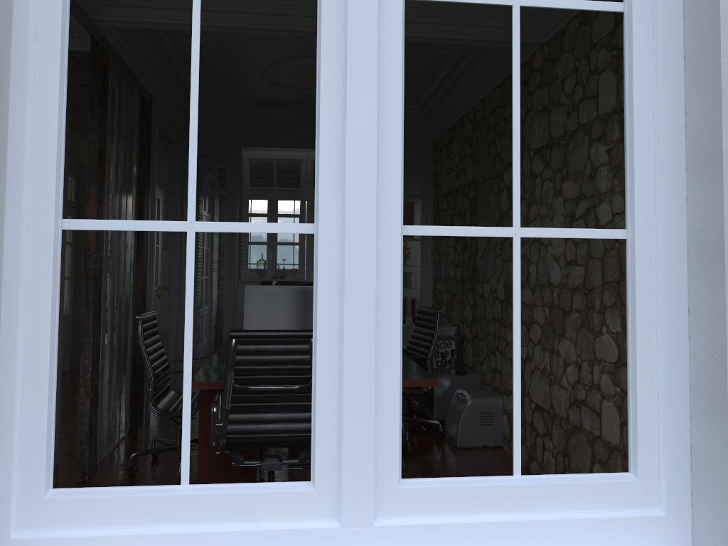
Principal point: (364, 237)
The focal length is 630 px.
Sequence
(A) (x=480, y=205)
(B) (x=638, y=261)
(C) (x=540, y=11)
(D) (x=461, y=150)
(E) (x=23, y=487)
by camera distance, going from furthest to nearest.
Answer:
(D) (x=461, y=150) → (A) (x=480, y=205) → (C) (x=540, y=11) → (B) (x=638, y=261) → (E) (x=23, y=487)

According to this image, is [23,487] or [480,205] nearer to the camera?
[23,487]

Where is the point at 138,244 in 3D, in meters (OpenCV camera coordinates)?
(-1.87, 0.06, 5.21)

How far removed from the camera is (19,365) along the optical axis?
1.29m

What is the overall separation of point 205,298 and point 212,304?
400 millimetres

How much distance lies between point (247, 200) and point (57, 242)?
6.00 m

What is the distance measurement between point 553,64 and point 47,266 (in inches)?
132

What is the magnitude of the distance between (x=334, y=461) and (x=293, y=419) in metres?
1.83

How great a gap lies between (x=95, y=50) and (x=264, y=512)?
139 inches

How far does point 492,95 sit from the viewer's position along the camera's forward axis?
5101 millimetres

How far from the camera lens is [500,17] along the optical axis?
3937 millimetres

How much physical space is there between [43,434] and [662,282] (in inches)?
54.7

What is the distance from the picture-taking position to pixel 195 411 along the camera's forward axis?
3.90 metres

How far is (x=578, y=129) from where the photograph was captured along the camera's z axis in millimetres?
3544

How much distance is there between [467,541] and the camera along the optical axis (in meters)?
1.37

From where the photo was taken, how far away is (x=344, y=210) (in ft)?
4.52

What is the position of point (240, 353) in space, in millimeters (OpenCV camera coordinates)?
(-591, 556, 3018)

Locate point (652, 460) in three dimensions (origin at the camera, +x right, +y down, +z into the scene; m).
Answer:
(0.66, 0.51, 1.44)

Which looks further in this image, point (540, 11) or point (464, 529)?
point (540, 11)

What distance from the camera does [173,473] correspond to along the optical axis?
4.04 meters

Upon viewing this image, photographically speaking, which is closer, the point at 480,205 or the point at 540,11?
the point at 540,11

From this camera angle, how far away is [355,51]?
1.40 meters

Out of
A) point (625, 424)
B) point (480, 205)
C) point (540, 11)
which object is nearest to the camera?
point (625, 424)
